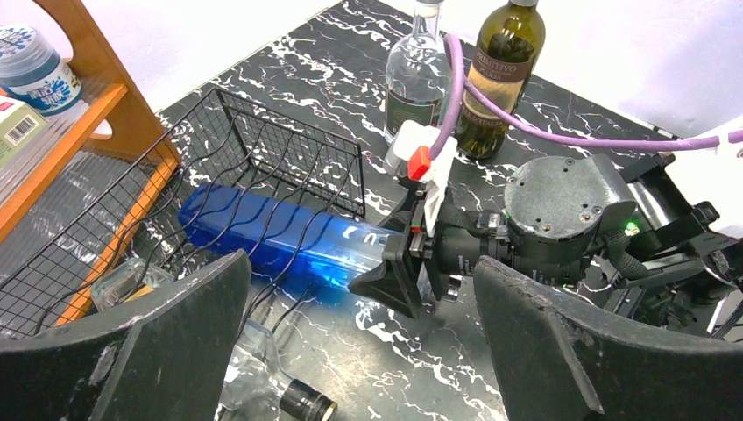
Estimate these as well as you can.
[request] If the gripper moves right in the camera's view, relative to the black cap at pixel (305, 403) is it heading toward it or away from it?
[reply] away from it
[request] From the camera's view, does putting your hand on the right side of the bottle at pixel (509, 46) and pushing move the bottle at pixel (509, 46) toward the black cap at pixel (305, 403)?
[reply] yes
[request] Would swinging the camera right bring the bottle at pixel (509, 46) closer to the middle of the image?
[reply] yes
